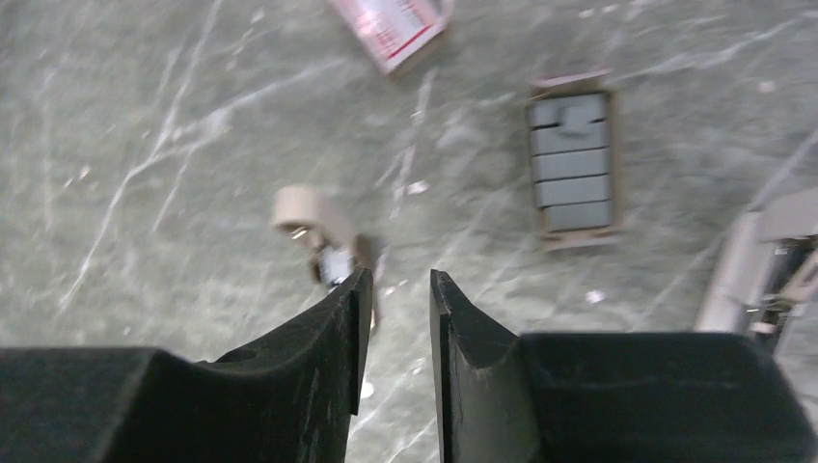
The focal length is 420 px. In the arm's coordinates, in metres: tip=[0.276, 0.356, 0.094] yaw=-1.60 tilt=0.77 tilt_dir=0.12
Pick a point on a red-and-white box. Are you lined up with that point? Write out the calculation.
Red-and-white box: at (395, 26)
Going straight down, the gripper lands at: (428, 246)
Gap right in the picture ≈ -0.015 m
Gap up in the picture ≈ 0.111 m
Picture right, in the arm's axes = (cos(yaw), sin(yaw)) = (cos(-1.60), sin(-1.60)) = (-0.029, -1.000)
Picture up, in the arm's axes = (-sin(yaw), cos(yaw)) = (1.000, -0.029)
Move = gap right × picture right + gap up × picture up = -0.015 × (-0.029, -1.000) + 0.111 × (1.000, -0.029) = (0.111, 0.012) m
New position = tip + move = (0.276, 0.356) + (0.111, 0.012) = (0.387, 0.368) m
Distance to move = √(0.111² + 0.012²) = 0.112 m
Lined up (within 0.02 m)? 0.112 ≥ 0.02, so no
